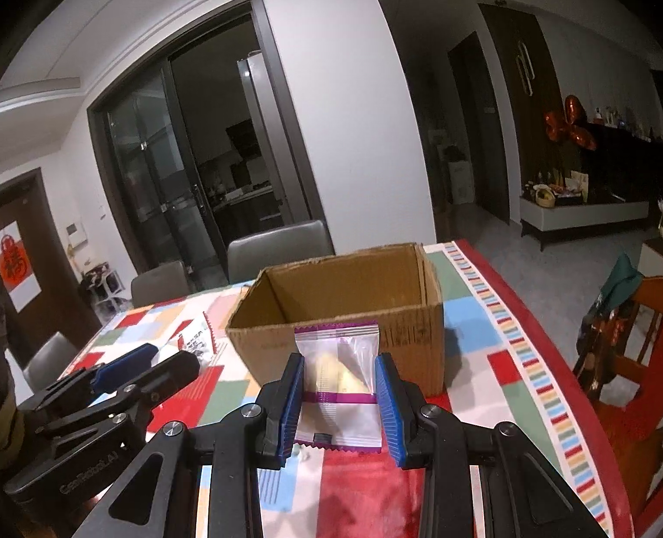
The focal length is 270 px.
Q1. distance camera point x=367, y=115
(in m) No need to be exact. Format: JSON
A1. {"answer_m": 1.2}

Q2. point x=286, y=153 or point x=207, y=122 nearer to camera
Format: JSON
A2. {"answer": "point x=286, y=153"}

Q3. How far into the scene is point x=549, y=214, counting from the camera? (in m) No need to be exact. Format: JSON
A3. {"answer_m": 1.6}

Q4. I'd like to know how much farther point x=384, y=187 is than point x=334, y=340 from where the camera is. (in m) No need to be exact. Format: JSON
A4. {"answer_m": 1.2}

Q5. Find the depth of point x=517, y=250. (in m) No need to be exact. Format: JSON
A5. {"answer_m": 1.9}

